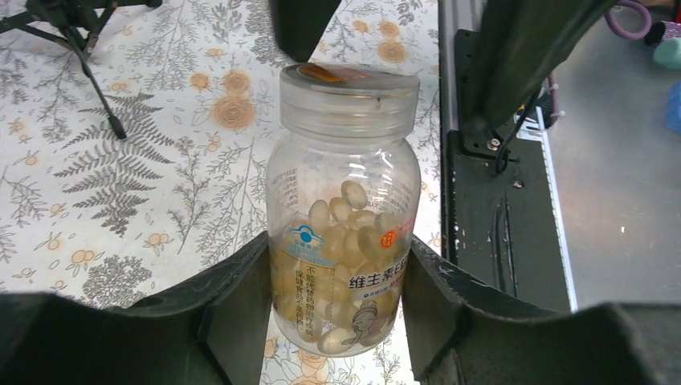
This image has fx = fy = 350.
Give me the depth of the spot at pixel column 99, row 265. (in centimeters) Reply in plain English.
About 29.0 centimeters.
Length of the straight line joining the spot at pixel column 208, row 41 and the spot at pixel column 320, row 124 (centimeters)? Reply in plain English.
Approximately 39.2 centimeters.
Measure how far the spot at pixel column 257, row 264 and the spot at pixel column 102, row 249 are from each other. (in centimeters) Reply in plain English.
Straight line: 26.0 centimeters.
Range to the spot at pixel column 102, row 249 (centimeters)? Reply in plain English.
Maybe 29.6 centimeters.
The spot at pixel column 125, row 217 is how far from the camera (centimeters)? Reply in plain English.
About 31.0 centimeters from the camera.
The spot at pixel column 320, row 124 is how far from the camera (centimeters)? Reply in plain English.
Maybe 8.6 centimeters.
